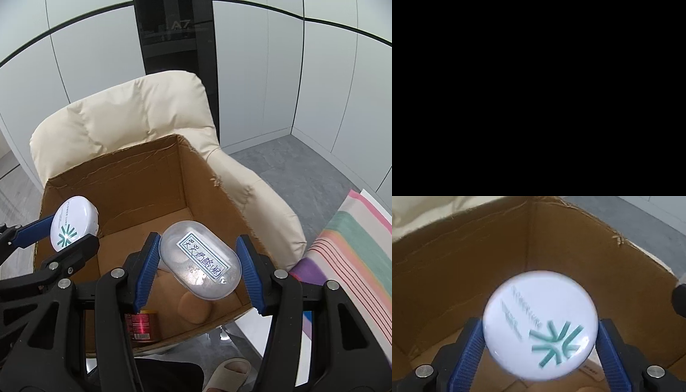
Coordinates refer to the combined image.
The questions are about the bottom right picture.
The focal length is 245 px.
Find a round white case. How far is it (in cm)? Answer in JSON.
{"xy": [540, 325], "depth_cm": 11.1}
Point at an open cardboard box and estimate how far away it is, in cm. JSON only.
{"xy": [445, 271], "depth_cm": 31.1}
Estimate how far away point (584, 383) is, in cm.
34.4
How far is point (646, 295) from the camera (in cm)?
26.5
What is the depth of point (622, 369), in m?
0.079
